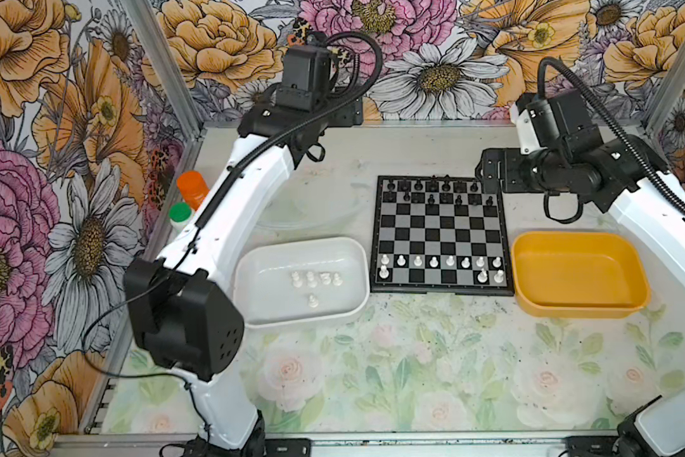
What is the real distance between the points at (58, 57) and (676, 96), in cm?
130.5
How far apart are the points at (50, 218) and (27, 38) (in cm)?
27.9
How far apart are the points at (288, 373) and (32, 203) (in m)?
0.49
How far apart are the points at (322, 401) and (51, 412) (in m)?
0.43
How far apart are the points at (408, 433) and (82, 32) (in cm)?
89.2
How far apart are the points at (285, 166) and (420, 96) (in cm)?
70.5
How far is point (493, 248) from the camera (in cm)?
99.3
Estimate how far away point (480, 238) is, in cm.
101.3
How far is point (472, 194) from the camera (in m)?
1.09
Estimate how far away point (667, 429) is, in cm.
60.4
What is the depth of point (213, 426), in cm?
59.8
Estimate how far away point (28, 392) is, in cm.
72.5
